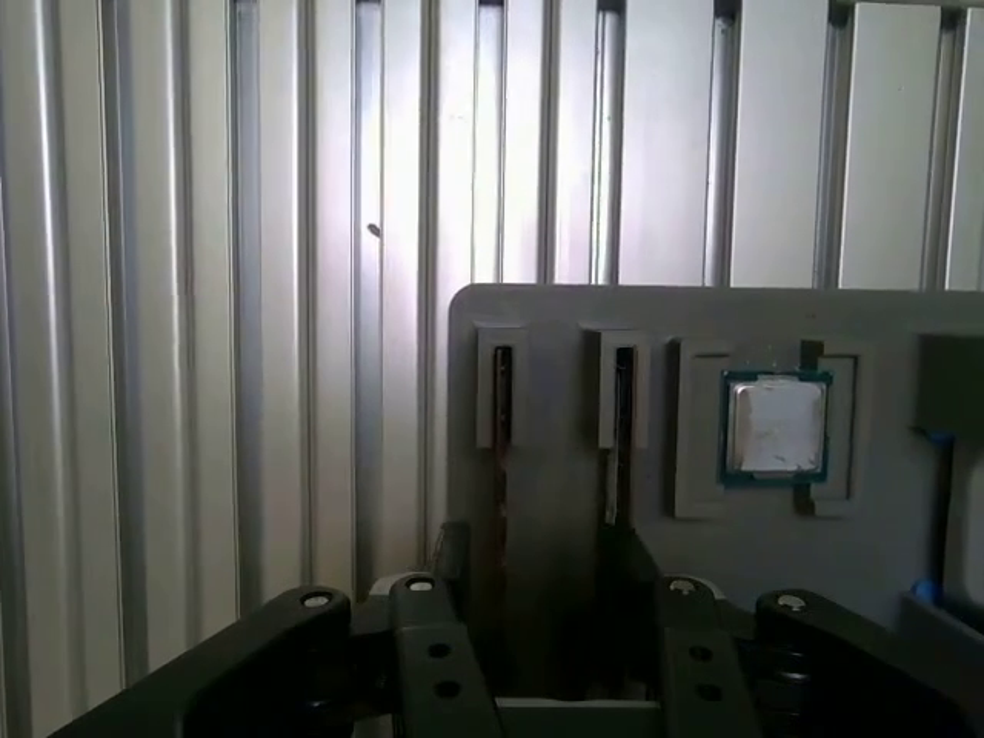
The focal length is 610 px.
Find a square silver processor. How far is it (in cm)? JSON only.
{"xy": [777, 414], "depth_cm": 19.3}
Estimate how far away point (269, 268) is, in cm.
20.1
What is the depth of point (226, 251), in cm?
20.0
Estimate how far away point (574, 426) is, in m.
0.20
